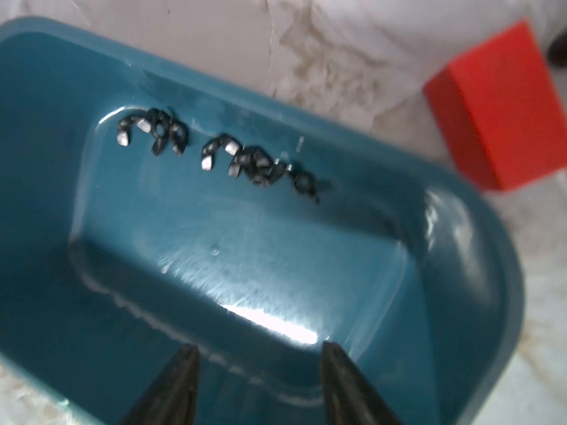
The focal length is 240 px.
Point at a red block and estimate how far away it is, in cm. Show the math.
Location: (502, 121)
Edge pixels: (472, 48), (527, 182)
Size in pixels = sqrt((527 - 472)^2 + (182 - 48)^2) = 145 px
Physical size ≈ 5.6 cm
Distance = focal length * physical size / size in pixels = 240 * 5.6 / 145 = 9.3 cm
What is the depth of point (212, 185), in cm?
15.7
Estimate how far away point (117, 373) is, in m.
0.14
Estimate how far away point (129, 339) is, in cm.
16.2
